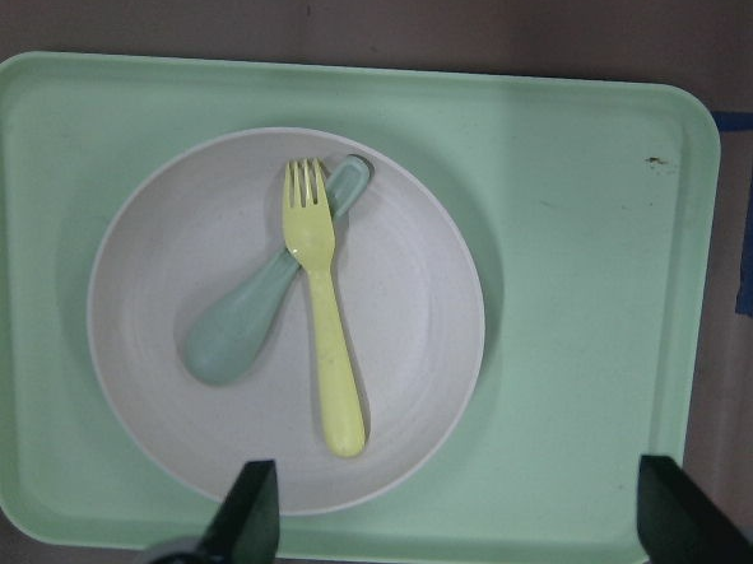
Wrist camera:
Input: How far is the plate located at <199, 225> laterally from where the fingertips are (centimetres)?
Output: 12.4 left
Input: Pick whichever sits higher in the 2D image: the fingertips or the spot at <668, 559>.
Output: The fingertips.
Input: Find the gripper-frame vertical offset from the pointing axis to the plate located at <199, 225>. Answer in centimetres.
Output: 6.0 up
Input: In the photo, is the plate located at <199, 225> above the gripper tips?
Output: Yes.
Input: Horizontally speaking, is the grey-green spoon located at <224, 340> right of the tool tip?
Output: No.
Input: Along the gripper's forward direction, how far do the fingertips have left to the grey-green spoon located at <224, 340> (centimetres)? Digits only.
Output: 15.6
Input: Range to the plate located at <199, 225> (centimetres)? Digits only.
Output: 31.0
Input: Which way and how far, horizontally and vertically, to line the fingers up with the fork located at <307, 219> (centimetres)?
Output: 6.5 left, then 6.4 up
